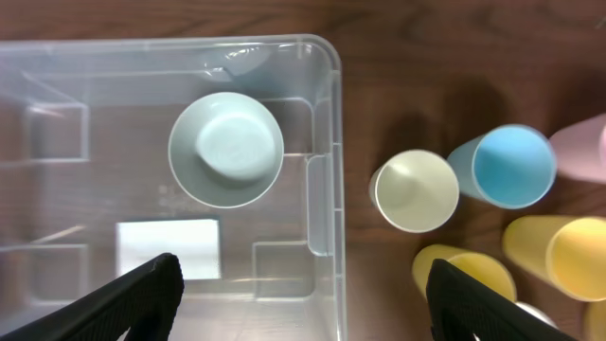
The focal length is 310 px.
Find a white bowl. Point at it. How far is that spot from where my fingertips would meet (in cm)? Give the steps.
Where the fingertips would meet: pixel (299, 282), depth ≈ 9.5 cm
White bowl: pixel (225, 142), depth ≈ 35.9 cm
Ahead = object depth - fingertip depth = 35.9 - 9.5 = 26.4 cm
Right of the fingertips ≈ -8.7 cm
Down from the fingertips ≈ -6.6 cm
Distance = sqrt(ahead^2 + right^2 + down^2) = sqrt(26.4^2 + (-8.7)^2 + (-6.6)^2) = 28.6 cm
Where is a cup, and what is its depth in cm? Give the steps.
Position in the image: (413, 189)
Edge pixels: (390, 160), (443, 223)
Span in pixels = sqrt((443 - 390)^2 + (223 - 160)^2) = 82 px
Real span ≈ 8.2 cm
Depth = focal length * real span / span in pixels = 310 * 8.2 / 82 = 31.0 cm
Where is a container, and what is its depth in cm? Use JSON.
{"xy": [96, 95], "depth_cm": 34.2}
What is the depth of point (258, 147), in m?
0.358
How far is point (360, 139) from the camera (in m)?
0.372
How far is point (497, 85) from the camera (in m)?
0.371
